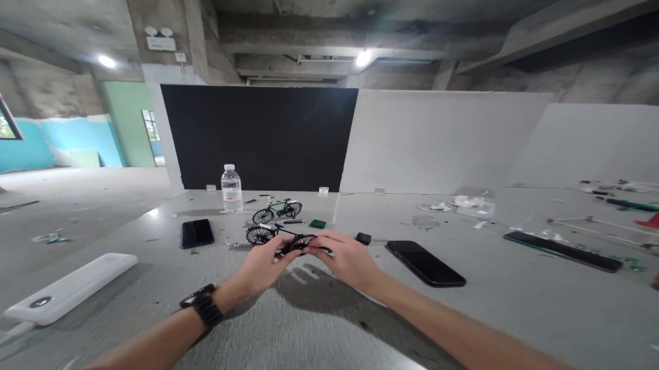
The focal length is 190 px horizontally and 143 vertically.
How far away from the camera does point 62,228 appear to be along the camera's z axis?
3.894 feet

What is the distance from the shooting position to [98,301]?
201 millimetres

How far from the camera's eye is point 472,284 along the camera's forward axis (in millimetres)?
423

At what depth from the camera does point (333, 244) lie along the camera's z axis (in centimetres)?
31.5

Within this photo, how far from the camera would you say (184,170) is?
763 mm

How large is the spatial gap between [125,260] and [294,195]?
0.666 meters

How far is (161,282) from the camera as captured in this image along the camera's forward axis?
0.260 m

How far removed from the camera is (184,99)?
0.693m

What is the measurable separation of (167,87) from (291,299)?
1048 mm

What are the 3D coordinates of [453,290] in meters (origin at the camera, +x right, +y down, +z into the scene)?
(0.217, 0.259, 0.395)

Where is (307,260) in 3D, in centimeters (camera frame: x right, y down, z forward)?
(-5.1, 22.2, 39.8)

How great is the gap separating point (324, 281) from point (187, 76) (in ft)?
7.918

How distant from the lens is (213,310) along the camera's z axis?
19.8 cm

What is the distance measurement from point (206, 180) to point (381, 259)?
872 millimetres

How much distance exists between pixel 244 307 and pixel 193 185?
83.2 centimetres

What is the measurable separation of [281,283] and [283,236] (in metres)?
0.117

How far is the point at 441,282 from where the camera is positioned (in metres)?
0.408

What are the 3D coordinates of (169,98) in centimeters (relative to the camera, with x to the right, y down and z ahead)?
(-66.3, -48.2, 65.8)
